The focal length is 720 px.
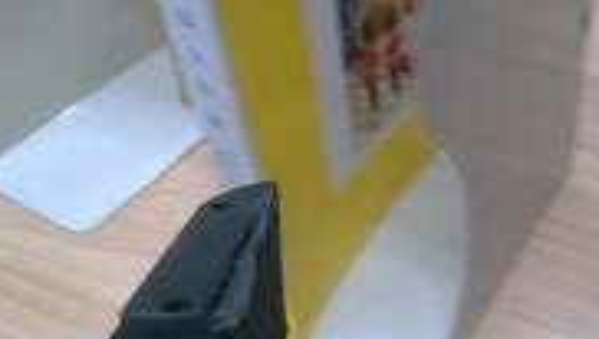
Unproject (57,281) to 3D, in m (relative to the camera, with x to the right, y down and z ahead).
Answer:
(-0.097, 0.046, 0.309)

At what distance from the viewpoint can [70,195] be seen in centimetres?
34.7

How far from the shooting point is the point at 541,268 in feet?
0.891

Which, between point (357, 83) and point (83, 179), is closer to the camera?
point (357, 83)

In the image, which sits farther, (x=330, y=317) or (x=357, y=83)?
(x=330, y=317)

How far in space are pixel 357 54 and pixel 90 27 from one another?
20.3cm

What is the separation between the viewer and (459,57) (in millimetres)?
181

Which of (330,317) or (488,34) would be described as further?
(330,317)

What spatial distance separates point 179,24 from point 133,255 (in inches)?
6.07

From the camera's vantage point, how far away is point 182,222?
0.324 meters

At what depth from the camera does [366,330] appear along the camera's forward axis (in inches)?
10.33

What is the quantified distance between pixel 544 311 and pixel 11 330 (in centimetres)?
20.4

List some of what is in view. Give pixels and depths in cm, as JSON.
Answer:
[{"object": "upright yellow book", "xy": [251, 34], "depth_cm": 19.3}]

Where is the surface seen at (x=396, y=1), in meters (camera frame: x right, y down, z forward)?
(0.036, -0.060, 0.256)

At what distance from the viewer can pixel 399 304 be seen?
0.268 m

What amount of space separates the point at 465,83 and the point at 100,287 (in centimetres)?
18.2

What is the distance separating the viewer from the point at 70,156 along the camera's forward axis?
14.56 inches

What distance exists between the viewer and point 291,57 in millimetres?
211
